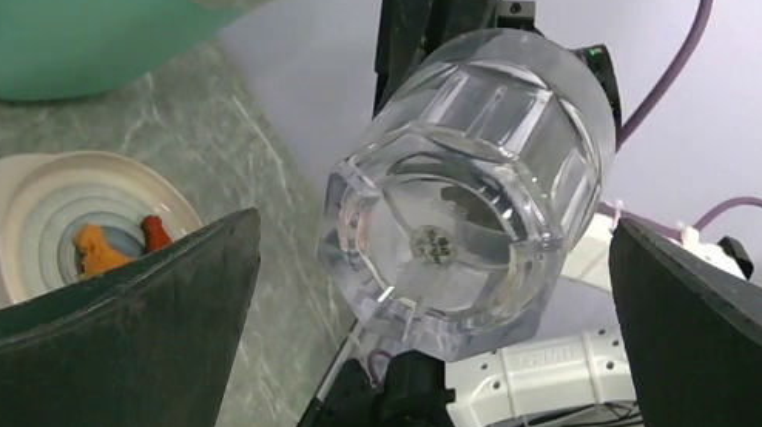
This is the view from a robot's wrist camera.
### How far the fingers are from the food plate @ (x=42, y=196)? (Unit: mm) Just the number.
414

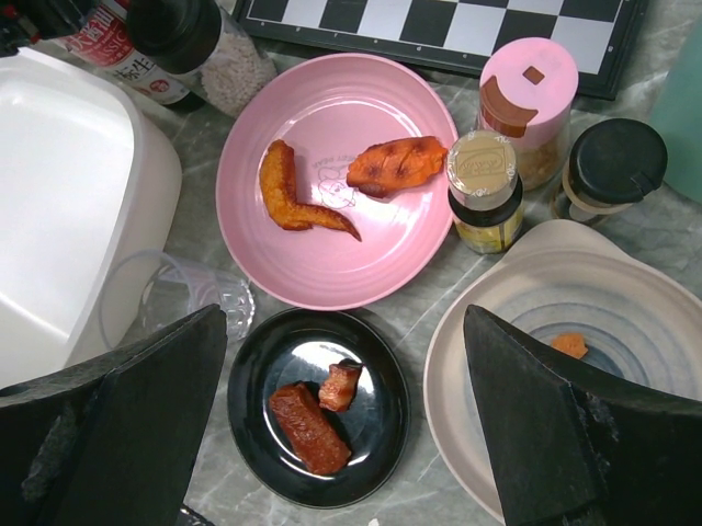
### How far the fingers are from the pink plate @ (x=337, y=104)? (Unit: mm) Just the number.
253

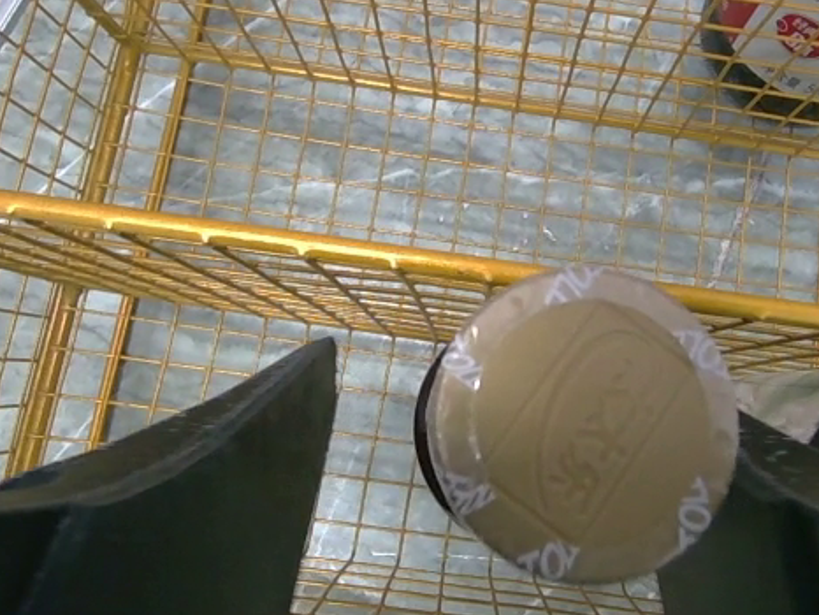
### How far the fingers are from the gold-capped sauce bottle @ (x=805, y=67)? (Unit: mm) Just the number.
119

